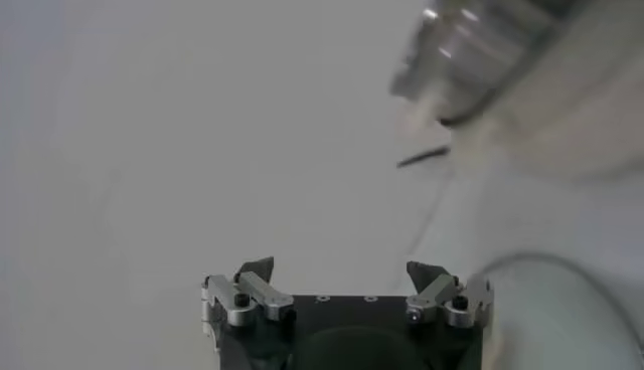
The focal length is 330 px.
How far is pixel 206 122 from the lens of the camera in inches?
26.41

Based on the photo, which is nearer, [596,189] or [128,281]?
[596,189]

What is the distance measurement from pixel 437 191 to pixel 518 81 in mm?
438

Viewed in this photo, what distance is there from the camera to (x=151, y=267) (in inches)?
25.79

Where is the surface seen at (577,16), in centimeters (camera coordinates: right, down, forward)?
(17.0, -11.6, 21.9)

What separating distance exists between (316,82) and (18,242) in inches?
26.72

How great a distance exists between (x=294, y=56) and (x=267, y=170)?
0.24 m

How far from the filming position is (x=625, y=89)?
24.4cm

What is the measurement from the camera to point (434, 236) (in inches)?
25.22

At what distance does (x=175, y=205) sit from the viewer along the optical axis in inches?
26.10

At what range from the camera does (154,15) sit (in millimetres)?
690

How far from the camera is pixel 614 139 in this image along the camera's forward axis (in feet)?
0.89

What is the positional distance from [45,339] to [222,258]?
14.82 inches

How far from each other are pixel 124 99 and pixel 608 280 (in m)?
0.81

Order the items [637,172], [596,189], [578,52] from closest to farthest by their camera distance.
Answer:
[578,52] < [637,172] < [596,189]

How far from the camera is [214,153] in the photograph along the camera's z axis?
66.8 centimetres

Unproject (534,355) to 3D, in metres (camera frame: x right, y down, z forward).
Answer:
(0.208, 0.161, 0.322)

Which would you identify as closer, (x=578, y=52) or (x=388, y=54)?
(x=578, y=52)

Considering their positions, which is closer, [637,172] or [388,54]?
[637,172]

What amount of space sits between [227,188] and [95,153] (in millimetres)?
284

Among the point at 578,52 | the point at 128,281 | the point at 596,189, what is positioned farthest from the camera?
the point at 128,281

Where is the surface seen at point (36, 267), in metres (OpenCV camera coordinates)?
(-0.568, 0.154, 0.654)

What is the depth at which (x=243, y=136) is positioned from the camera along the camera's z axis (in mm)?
670
